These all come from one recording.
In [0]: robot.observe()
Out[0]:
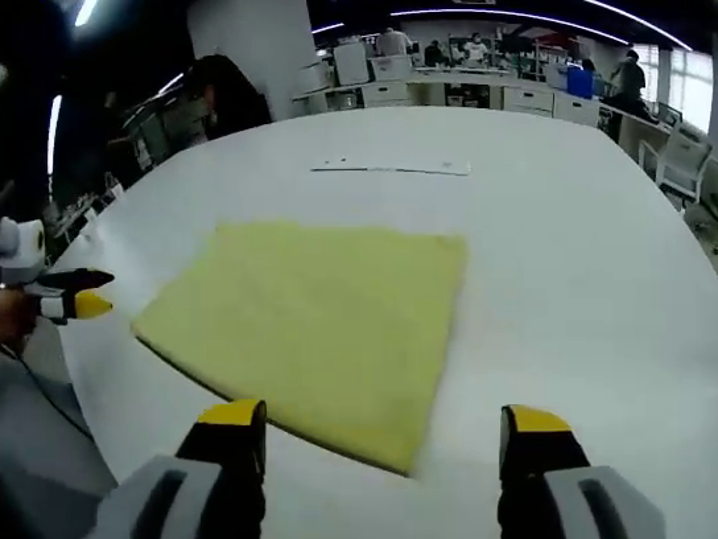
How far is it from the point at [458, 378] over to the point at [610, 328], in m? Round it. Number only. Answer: 0.15
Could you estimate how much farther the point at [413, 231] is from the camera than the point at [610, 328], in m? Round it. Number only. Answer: 0.14
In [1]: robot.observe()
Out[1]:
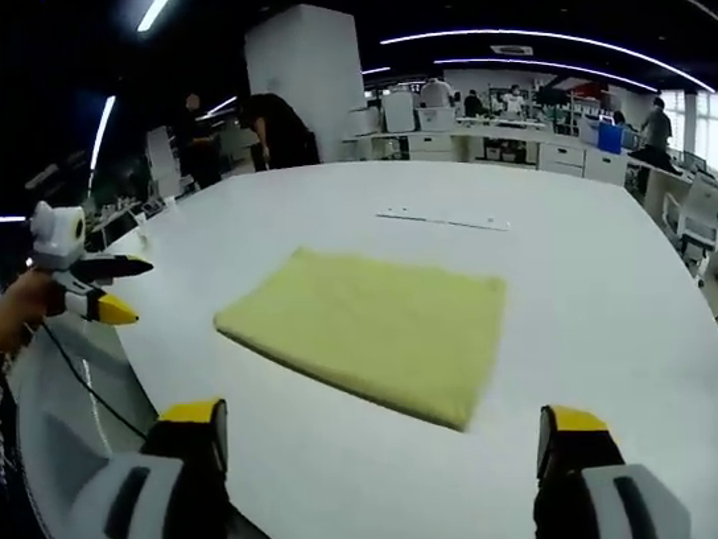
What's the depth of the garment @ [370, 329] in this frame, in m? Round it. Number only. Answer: 0.32
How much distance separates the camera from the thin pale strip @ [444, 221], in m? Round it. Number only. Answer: 0.55
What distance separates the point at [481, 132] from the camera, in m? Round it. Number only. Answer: 2.11
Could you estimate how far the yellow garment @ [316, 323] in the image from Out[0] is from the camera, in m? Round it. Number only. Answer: 0.24
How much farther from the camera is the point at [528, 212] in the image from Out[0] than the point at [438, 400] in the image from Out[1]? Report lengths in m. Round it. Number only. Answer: 0.08
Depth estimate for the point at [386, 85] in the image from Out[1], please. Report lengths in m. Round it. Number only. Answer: 5.60
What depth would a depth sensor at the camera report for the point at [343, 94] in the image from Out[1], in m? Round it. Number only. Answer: 2.84
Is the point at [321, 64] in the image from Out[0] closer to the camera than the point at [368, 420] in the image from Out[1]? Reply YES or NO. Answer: NO
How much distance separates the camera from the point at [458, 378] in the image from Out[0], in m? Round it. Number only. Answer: 0.18
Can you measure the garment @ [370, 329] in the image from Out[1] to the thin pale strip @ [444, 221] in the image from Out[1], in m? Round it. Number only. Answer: 0.33
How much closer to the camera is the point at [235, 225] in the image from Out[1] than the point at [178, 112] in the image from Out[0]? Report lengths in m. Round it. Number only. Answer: 3.46
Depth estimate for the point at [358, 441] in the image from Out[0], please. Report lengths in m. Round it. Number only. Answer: 0.16
